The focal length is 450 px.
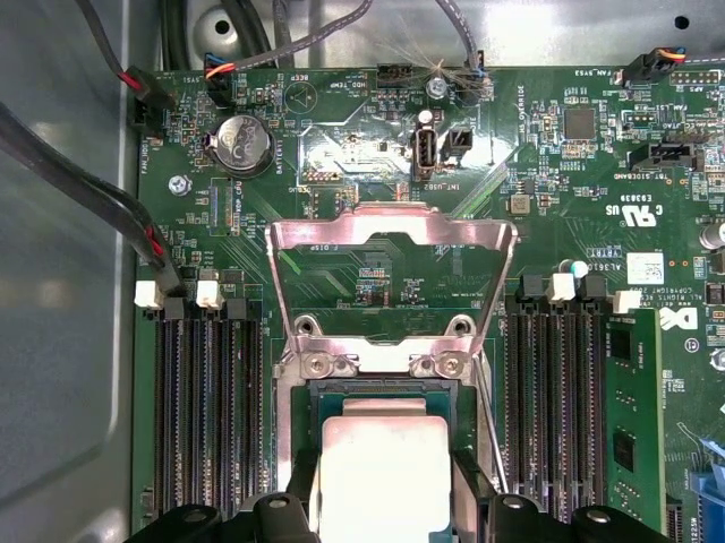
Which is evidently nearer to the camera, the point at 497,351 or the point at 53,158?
the point at 53,158

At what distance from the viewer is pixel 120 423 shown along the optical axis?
0.512ft

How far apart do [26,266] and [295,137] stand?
9.4 centimetres

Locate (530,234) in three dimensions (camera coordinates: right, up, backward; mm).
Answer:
(61, 15, -161)

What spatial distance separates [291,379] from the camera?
6.24 inches

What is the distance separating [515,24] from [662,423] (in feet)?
0.51

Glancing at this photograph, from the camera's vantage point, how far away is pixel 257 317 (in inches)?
6.29

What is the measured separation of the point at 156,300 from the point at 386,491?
96mm

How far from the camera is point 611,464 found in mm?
150

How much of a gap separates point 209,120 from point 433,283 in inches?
4.03

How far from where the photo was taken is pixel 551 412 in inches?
6.09

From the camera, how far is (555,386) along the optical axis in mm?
155

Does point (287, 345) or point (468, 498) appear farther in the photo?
point (287, 345)

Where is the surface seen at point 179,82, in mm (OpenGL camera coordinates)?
(-69, 73, -167)

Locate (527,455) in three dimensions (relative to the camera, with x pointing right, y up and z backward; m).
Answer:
(0.057, -0.062, -0.155)

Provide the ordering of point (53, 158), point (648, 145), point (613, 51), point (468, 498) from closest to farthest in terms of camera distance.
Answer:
point (53, 158) < point (468, 498) < point (648, 145) < point (613, 51)

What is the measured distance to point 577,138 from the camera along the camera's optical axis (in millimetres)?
163

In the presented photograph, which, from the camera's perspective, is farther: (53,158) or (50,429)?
(50,429)

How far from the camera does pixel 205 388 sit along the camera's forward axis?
15.9 centimetres

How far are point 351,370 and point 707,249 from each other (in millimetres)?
135

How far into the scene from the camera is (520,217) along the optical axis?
161mm

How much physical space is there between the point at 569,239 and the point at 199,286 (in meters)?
0.13

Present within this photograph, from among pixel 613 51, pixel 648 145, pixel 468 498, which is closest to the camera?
pixel 468 498
